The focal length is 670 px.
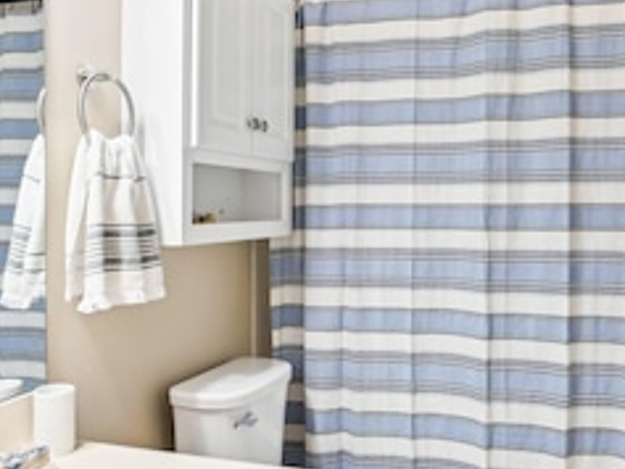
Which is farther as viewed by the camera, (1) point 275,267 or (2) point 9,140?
(1) point 275,267

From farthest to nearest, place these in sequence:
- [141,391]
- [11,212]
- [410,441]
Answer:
[410,441]
[141,391]
[11,212]

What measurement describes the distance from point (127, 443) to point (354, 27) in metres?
1.19

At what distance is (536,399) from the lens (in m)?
1.72

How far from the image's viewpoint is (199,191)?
1740mm

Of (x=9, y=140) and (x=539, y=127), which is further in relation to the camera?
(x=539, y=127)

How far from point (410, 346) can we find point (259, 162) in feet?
2.10

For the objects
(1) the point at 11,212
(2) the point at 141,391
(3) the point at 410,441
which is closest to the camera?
(1) the point at 11,212

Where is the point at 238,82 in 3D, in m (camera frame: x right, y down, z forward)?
(-0.16, -0.36, 1.56)

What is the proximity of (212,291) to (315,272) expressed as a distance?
0.29 metres

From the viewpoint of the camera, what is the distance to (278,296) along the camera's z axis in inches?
77.5

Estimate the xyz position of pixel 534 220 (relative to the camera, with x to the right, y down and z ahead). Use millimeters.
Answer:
(576, -39, 1698)

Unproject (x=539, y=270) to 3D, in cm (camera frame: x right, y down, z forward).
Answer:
(59, 9, 170)

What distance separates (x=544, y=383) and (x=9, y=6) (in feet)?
4.80

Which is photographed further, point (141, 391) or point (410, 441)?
point (410, 441)

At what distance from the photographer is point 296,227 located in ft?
6.38

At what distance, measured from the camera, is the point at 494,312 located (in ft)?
5.75

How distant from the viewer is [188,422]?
1.58 meters

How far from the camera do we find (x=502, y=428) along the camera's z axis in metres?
1.76

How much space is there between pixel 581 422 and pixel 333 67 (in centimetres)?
115

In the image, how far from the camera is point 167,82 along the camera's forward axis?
4.55 feet

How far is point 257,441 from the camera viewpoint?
5.59 feet

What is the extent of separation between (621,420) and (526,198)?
600mm
